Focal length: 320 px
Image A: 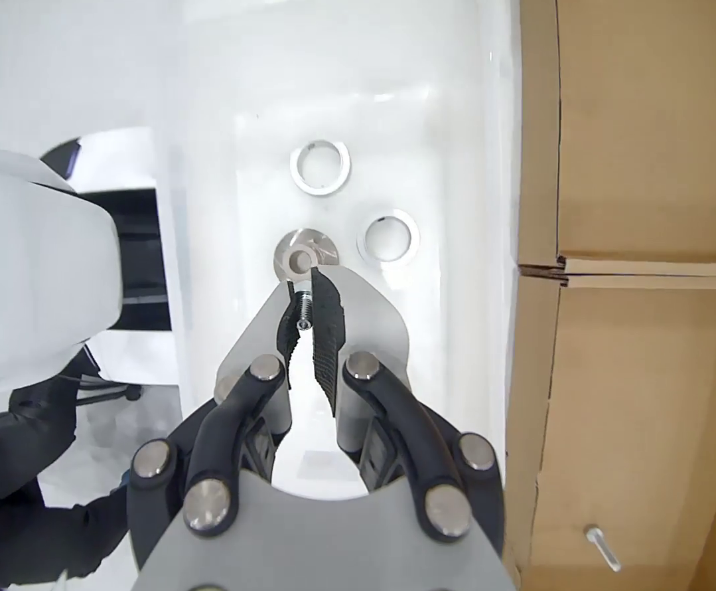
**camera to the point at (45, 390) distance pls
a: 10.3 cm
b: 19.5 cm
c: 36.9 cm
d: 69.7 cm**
d

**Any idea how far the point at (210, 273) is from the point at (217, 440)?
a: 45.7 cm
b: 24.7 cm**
b

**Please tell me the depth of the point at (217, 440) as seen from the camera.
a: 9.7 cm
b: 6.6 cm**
b

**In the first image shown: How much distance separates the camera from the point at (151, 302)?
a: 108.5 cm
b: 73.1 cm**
b

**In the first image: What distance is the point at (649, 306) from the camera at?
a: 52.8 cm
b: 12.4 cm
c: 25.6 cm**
c

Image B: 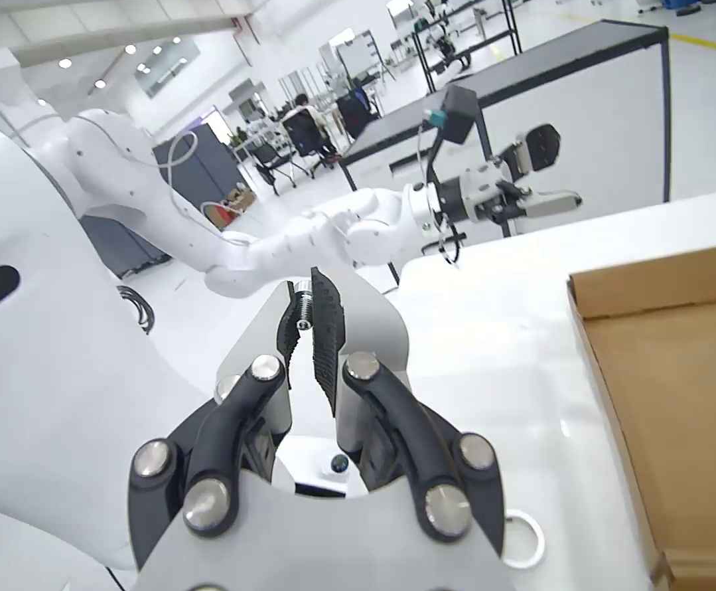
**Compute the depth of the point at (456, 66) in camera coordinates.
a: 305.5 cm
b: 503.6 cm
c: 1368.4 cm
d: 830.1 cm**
a

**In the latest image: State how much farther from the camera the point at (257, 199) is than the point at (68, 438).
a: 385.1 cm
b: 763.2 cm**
a

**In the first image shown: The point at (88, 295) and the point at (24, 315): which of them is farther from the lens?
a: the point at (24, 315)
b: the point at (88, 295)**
b

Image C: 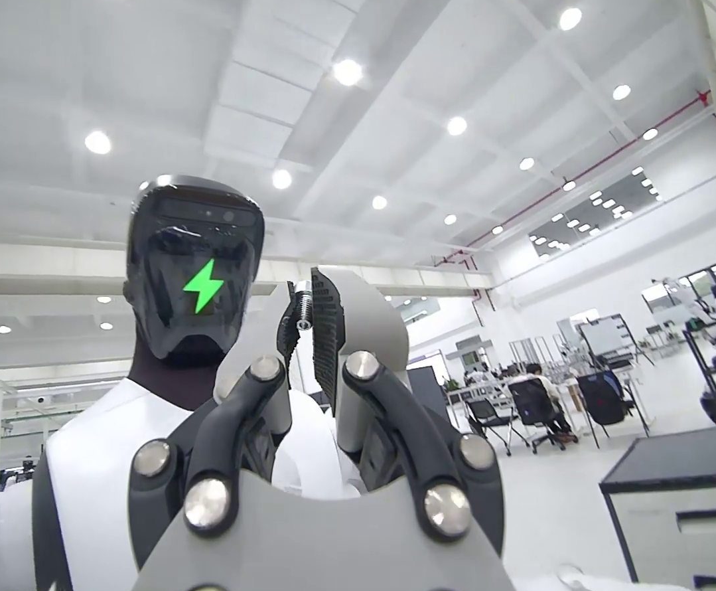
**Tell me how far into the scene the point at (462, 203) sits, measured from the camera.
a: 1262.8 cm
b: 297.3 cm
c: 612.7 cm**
c

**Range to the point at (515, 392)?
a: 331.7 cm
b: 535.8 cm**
a

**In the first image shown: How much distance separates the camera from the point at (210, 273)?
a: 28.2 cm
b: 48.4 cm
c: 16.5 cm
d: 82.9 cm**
a

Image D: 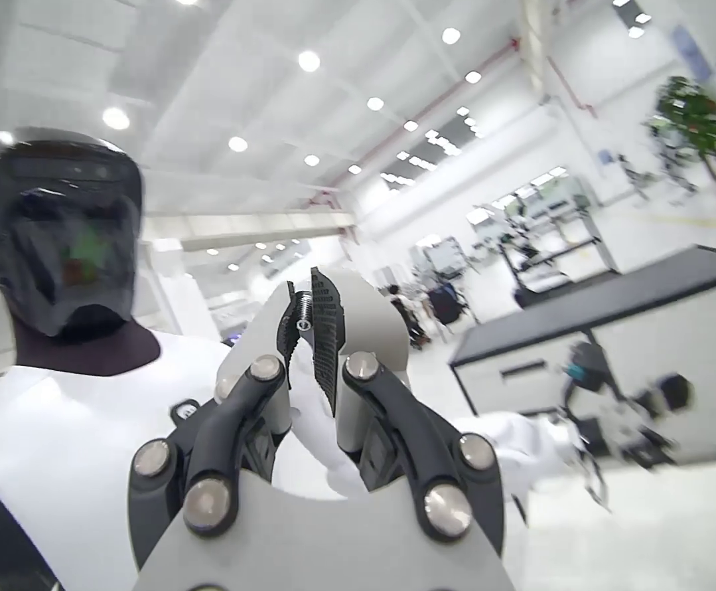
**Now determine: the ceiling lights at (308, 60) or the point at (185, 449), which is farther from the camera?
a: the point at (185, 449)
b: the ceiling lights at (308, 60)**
b

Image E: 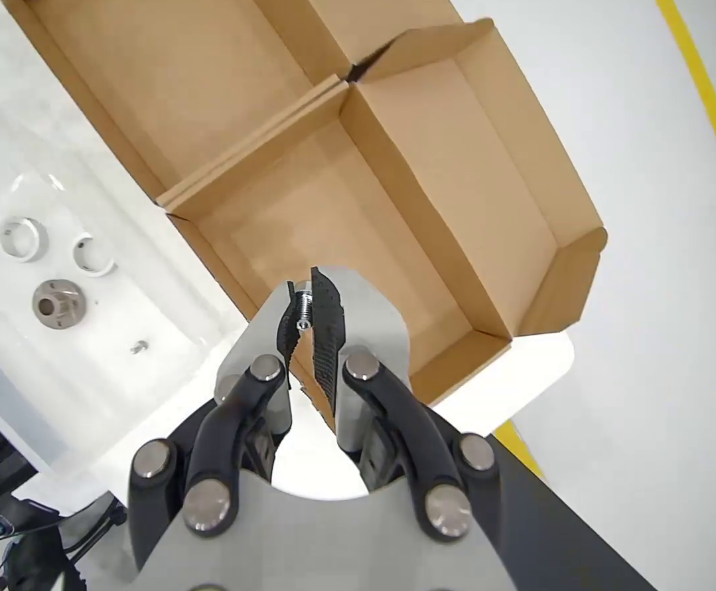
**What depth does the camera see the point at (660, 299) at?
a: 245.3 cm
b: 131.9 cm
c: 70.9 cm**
c

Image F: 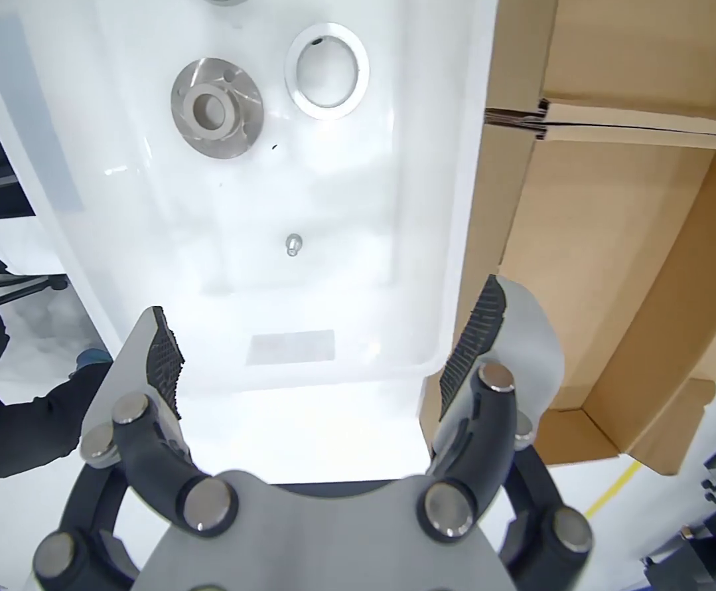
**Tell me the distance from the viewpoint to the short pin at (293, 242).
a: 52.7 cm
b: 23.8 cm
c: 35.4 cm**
b

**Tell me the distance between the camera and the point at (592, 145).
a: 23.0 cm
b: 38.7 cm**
a

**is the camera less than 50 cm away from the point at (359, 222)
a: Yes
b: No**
a

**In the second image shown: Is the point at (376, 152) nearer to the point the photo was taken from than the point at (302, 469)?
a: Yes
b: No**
b

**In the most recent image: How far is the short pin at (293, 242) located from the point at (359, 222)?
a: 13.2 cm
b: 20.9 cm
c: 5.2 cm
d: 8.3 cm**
c

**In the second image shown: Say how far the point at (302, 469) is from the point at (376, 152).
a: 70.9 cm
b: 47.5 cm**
a

